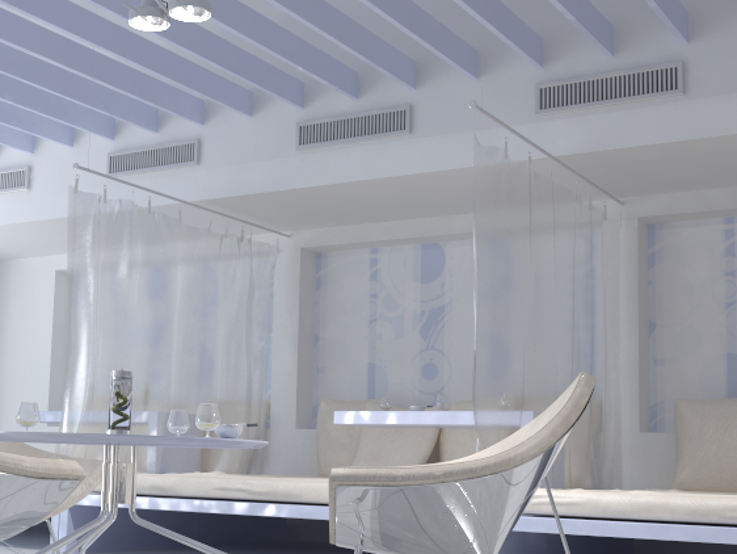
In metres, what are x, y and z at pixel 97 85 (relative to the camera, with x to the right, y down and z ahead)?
(-1.55, -1.09, 6.60)

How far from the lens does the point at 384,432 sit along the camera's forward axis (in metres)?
6.92

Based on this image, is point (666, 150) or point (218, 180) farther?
point (218, 180)

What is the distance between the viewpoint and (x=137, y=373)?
20.5 ft

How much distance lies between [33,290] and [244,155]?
2.88 metres

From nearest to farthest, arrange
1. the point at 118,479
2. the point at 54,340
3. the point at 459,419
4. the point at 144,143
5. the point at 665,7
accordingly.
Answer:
the point at 118,479
the point at 665,7
the point at 459,419
the point at 144,143
the point at 54,340

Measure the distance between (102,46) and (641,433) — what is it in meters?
3.47

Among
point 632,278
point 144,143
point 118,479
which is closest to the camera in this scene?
point 118,479

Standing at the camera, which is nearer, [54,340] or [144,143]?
[144,143]

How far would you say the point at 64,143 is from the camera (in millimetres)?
7326

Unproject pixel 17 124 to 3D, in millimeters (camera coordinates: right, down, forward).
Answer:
(-2133, -931, 6974)

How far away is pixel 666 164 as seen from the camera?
591cm

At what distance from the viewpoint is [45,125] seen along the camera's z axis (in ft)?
23.6

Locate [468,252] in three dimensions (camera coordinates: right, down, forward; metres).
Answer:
(0.61, -0.15, 7.26)

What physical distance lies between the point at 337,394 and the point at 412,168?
198 cm

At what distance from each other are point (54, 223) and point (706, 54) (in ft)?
13.8

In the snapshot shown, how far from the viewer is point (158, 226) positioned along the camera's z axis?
6485 mm

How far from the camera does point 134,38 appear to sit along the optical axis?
230 inches

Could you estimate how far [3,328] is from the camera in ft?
29.1

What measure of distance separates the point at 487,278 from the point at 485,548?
6.49ft

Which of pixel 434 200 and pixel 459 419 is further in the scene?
pixel 434 200

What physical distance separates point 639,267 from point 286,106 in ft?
7.07

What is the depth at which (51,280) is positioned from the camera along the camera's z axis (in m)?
8.69
